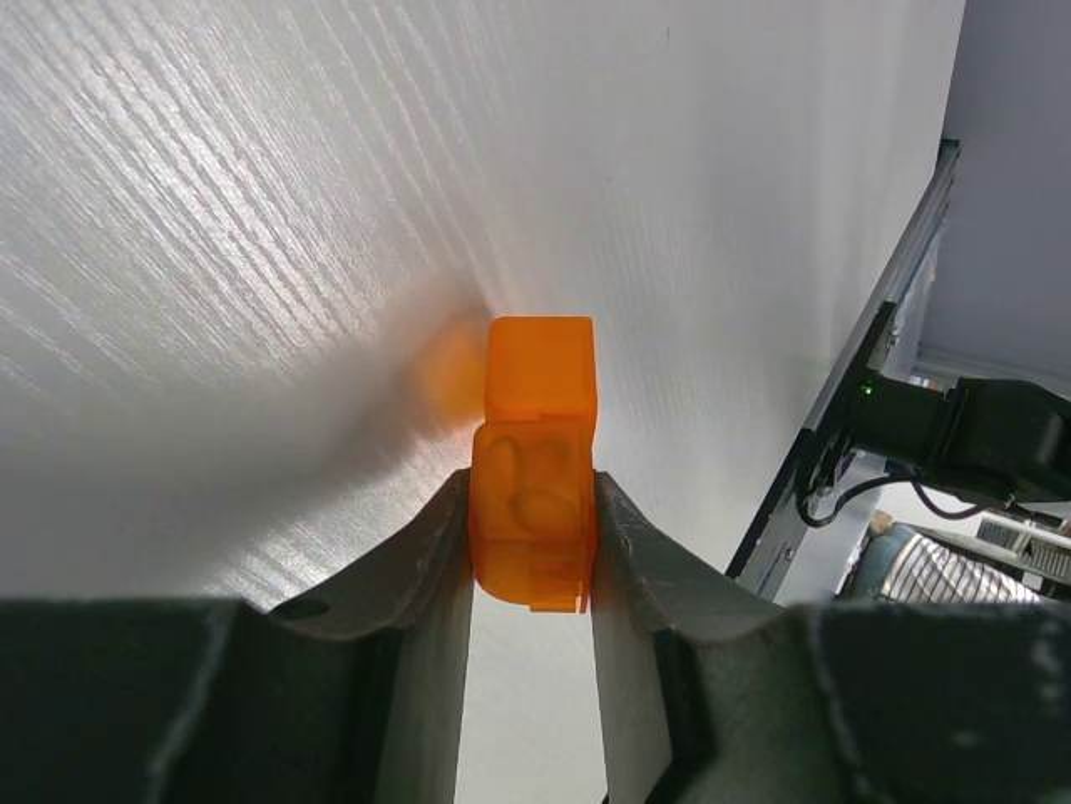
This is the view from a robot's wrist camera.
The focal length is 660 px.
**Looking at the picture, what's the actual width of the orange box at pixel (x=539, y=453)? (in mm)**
about 23 millimetres

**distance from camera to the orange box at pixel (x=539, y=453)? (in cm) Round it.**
about 13 centimetres

